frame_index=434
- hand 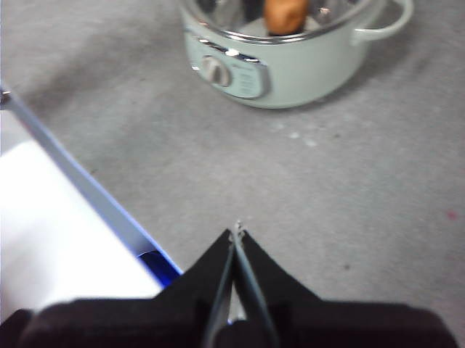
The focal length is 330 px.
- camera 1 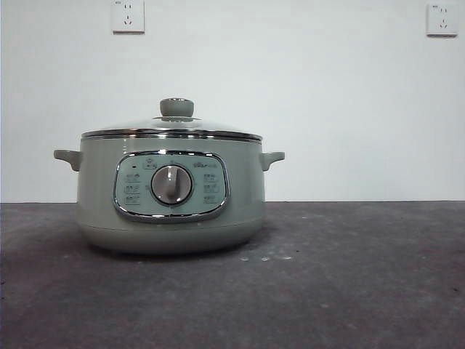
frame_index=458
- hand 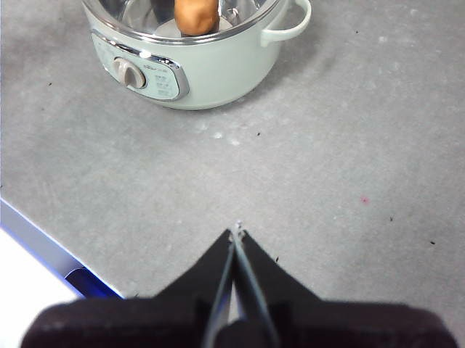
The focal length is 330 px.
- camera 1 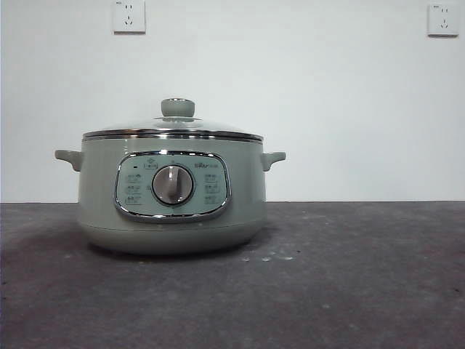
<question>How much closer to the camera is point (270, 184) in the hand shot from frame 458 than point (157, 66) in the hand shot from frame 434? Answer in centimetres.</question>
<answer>9.5 centimetres</answer>
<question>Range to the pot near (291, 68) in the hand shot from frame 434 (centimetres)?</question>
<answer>35.9 centimetres</answer>
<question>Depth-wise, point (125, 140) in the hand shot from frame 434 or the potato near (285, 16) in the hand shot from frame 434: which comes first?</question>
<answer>the potato near (285, 16) in the hand shot from frame 434</answer>
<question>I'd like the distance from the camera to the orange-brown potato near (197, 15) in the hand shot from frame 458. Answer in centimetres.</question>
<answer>39.2 centimetres</answer>
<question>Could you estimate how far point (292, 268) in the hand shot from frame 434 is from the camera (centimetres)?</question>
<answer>36.9 centimetres</answer>
